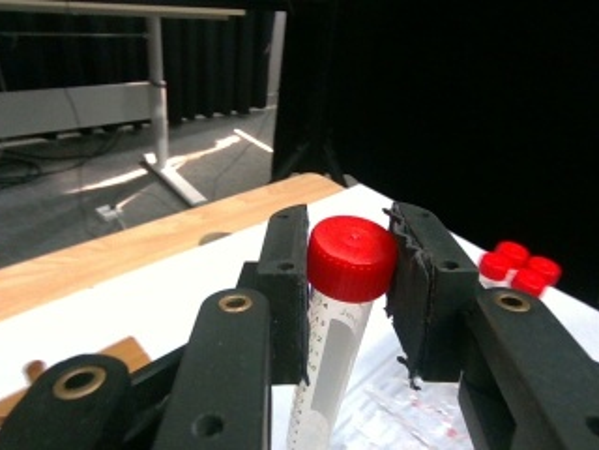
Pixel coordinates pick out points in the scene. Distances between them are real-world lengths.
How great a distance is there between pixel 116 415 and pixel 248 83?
8.399 ft

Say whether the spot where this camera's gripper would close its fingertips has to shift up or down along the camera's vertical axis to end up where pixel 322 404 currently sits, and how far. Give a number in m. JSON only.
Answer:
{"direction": "down", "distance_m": 0.044}

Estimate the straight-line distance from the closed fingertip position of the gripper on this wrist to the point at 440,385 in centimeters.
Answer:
18.4

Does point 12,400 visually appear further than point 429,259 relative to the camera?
Yes

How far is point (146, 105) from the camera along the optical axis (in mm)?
1654

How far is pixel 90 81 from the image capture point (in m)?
1.829

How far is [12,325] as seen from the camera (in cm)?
33.2

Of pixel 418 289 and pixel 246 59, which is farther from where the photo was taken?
pixel 246 59

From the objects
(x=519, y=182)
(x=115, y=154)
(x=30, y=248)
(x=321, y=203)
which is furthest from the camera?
(x=115, y=154)

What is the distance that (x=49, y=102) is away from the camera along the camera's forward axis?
1427 millimetres

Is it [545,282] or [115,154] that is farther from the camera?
[115,154]

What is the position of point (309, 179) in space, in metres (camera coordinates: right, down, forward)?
(0.017, -0.075, 0.661)

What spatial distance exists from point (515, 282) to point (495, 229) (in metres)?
1.003

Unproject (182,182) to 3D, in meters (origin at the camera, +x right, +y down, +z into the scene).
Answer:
(-0.483, -0.174, 1.691)

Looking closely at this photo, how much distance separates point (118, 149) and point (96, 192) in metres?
0.421

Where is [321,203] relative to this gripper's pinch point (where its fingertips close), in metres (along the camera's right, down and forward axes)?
(0.017, -0.036, 0.447)

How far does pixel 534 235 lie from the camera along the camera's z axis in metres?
1.085

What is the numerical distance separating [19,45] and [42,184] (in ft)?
1.746

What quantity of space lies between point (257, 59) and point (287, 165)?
1135mm

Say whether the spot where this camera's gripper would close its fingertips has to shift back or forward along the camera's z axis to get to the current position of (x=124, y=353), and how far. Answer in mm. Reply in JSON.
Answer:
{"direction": "forward", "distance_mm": 112}

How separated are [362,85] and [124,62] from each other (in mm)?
1177

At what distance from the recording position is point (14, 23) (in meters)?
1.526

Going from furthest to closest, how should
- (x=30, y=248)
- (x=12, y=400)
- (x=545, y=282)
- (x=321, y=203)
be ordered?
(x=30, y=248) → (x=321, y=203) → (x=545, y=282) → (x=12, y=400)

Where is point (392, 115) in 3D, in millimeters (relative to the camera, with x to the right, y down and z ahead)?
(307, -362, 1333)

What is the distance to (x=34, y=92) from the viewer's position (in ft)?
4.536

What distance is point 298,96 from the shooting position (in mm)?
1475

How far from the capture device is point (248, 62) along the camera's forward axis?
7.752 ft
